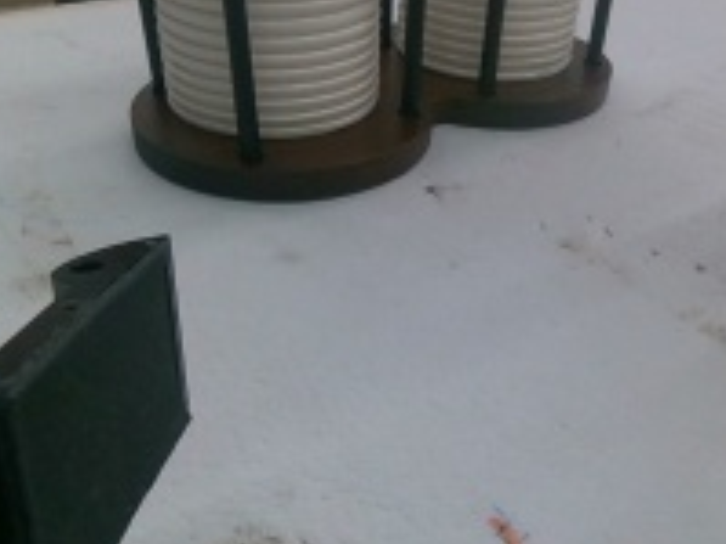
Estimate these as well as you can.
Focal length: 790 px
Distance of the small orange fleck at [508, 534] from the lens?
0.152 meters.
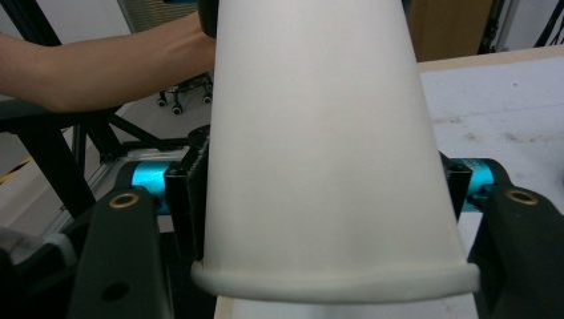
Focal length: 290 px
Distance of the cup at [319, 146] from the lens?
0.072 meters.
